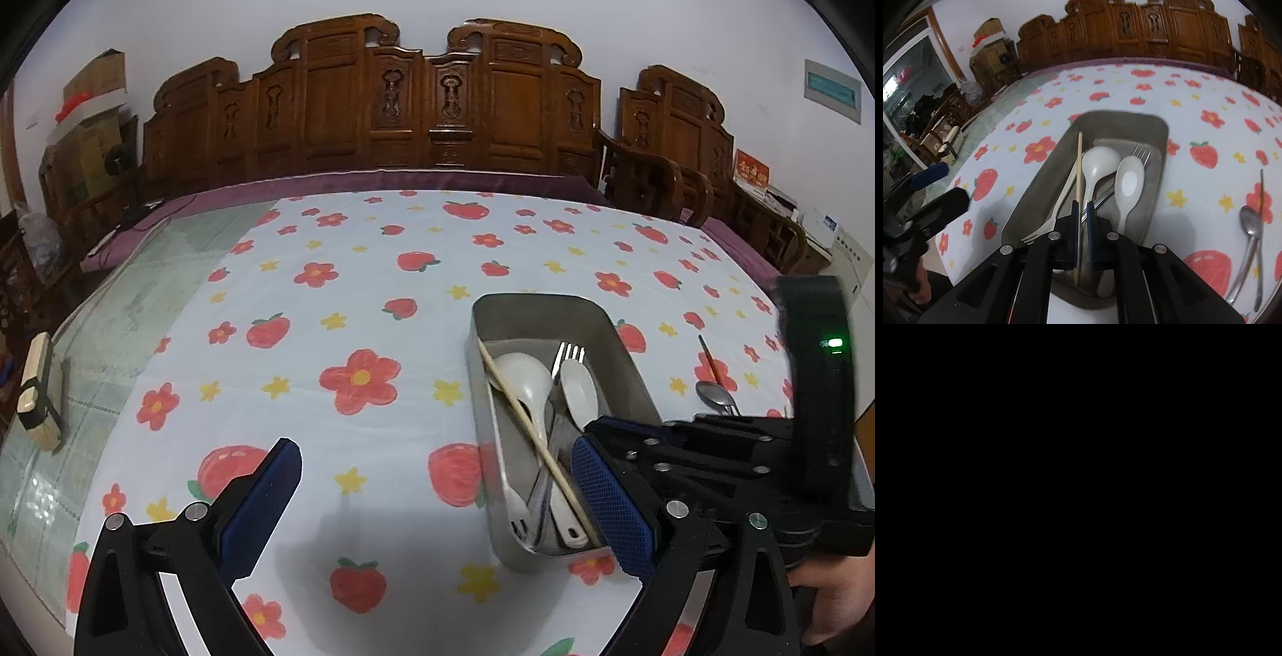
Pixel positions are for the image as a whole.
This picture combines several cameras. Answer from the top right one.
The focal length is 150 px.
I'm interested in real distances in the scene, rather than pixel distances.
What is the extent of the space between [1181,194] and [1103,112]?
5.81 inches

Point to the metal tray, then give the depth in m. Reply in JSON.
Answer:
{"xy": [1157, 129], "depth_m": 0.175}

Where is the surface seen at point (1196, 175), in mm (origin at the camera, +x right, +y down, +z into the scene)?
(151, 9, 161)

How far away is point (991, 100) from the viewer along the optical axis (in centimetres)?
145.3

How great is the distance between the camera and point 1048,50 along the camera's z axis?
1.202 metres

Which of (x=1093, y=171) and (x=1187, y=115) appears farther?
(x=1187, y=115)

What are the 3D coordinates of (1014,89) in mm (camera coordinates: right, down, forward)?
(-363, -422, 694)

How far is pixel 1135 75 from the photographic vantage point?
387 mm

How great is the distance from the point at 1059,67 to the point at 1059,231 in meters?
1.480

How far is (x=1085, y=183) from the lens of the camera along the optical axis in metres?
0.193

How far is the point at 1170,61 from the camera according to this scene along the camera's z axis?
720 millimetres

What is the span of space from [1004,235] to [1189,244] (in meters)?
0.195

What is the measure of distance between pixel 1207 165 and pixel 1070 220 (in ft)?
0.652

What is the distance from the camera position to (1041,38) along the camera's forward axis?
1128 mm

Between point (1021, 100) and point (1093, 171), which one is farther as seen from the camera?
point (1021, 100)

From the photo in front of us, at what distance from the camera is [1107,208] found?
173mm

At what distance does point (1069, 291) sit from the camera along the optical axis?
0.116 meters

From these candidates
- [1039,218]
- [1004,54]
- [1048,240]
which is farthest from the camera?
[1004,54]
